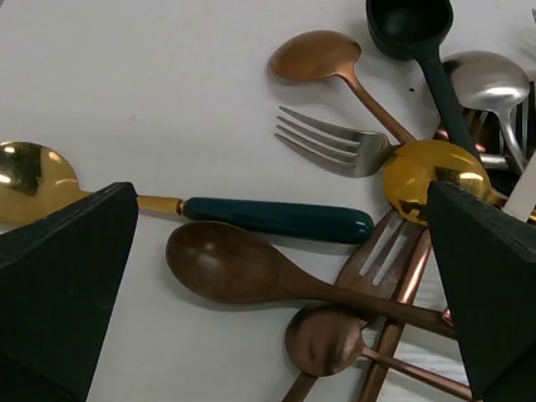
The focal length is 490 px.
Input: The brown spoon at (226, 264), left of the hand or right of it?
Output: Left
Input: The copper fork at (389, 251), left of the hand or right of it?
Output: Right
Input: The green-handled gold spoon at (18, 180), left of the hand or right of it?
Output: Left
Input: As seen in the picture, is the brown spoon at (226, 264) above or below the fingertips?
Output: Below
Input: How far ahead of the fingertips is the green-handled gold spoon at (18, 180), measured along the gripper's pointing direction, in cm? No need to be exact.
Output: Roughly 4 centimetres
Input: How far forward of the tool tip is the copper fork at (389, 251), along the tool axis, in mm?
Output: Roughly 15 millimetres
